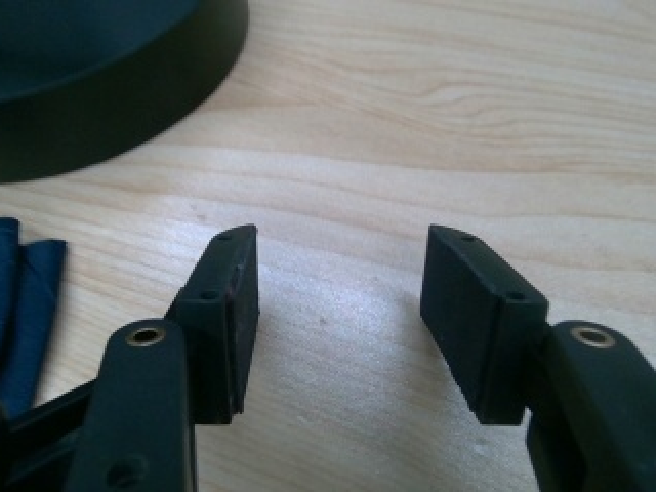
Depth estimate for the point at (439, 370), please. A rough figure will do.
I'd say 107 mm.
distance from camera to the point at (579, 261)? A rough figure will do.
Maybe 123 mm.
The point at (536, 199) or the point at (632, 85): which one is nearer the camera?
The point at (536, 199) is closer to the camera.
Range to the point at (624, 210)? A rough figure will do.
It's about 132 mm away.
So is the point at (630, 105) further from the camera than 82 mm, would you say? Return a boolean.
True
